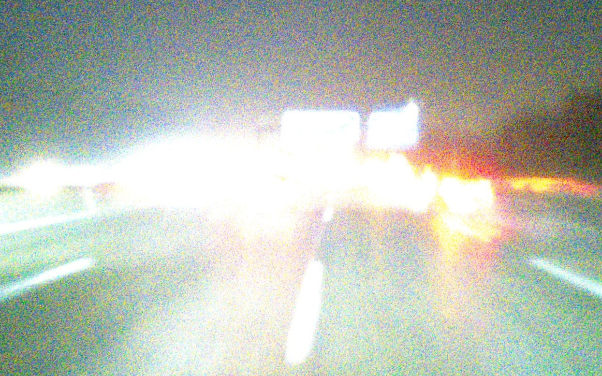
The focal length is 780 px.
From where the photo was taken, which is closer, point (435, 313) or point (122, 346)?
point (122, 346)

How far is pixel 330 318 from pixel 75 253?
7.15 metres

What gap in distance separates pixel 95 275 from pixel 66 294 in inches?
59.3

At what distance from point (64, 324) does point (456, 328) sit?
12.6 feet

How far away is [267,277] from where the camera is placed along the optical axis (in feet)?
36.4

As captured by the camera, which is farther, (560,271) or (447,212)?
(447,212)

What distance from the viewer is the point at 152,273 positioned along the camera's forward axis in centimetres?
1120

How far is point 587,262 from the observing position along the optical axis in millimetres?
13404

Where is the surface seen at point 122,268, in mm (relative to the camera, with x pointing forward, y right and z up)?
(11766, -2653, -1138)

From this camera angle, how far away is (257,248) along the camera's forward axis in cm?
1485

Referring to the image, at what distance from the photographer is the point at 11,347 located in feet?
21.9

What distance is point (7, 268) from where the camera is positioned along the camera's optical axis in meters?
11.6

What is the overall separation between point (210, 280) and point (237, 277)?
1.73 feet

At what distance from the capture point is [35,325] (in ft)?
25.2

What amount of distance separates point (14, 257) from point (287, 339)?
303 inches

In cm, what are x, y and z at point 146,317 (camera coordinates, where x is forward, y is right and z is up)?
(809, -158, -126)

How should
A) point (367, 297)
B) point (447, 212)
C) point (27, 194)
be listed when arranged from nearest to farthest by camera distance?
point (367, 297) < point (27, 194) < point (447, 212)

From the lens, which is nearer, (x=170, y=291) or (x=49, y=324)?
(x=49, y=324)

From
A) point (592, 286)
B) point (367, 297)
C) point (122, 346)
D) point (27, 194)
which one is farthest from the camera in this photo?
point (27, 194)

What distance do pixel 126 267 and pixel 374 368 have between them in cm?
682

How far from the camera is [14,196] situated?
22.5m

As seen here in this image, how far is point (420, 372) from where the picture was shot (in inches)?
235

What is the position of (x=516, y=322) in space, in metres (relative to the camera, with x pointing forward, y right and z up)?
(7.85, 2.18, -1.29)
